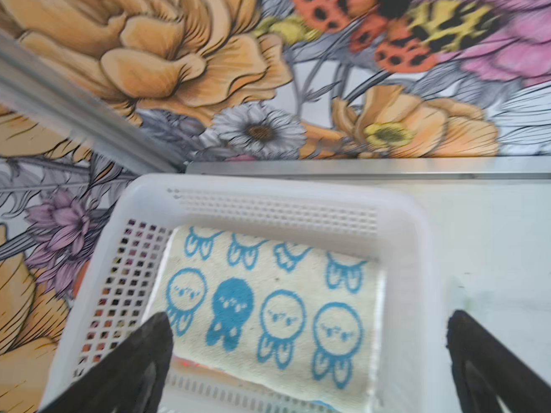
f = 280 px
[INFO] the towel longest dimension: 10.1 in
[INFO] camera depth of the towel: 11.8 in
